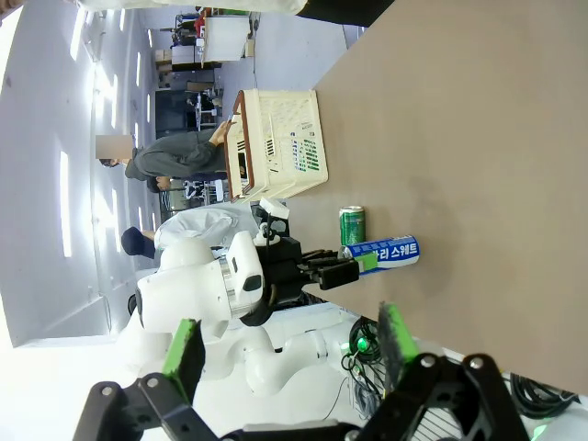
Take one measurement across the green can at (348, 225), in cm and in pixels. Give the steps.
Actual span ≈ 5.3 cm
Opposite edges: (339, 226), (365, 224)
Span in pixels = sqrt((365 - 339)^2 + (226 - 224)^2) = 26 px
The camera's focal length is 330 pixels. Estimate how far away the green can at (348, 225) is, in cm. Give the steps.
Depth = focal length * actual span / span in pixels = 330 * 5.3 / 26 = 67.3 cm
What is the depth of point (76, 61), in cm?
297.8
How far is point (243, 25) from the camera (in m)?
4.29
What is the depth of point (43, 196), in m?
2.34
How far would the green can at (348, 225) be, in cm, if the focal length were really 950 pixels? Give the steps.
Depth = focal length * actual span / span in pixels = 950 * 5.3 / 26 = 193.7 cm
